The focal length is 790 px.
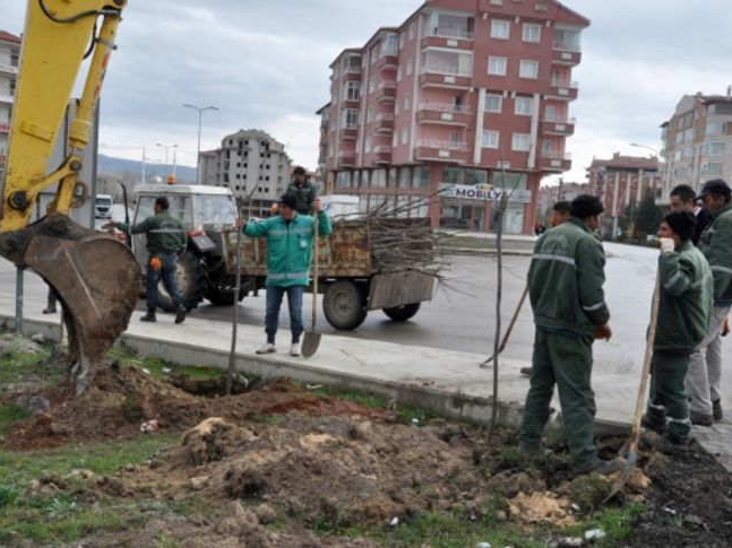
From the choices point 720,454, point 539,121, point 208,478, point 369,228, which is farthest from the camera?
point 539,121

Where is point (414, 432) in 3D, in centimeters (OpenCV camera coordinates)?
(36, 119, 598)

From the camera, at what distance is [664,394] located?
5950 millimetres

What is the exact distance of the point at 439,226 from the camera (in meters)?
13.3

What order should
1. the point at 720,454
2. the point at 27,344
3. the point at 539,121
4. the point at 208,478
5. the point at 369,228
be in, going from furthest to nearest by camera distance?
1. the point at 539,121
2. the point at 369,228
3. the point at 27,344
4. the point at 720,454
5. the point at 208,478

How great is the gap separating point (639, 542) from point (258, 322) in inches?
340

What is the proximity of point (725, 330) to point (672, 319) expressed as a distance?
177 centimetres

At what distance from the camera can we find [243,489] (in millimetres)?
4458

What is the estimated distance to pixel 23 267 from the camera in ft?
20.8

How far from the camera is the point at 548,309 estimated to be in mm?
5307

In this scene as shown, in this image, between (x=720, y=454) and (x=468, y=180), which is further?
(x=468, y=180)

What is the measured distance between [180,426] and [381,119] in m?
59.3

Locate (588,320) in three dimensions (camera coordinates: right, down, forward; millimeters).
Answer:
(1446, 301, 5201)

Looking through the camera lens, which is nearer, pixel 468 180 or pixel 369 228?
pixel 369 228

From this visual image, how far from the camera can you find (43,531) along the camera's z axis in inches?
150

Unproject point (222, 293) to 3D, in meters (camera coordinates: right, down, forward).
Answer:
(-2.54, 0.34, 13.97)

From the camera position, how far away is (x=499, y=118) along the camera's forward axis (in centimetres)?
5753

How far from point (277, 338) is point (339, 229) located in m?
2.35

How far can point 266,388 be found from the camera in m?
7.38

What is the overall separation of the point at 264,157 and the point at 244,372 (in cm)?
226

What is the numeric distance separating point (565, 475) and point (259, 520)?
2161mm

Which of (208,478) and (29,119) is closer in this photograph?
(208,478)

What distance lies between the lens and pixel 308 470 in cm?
464
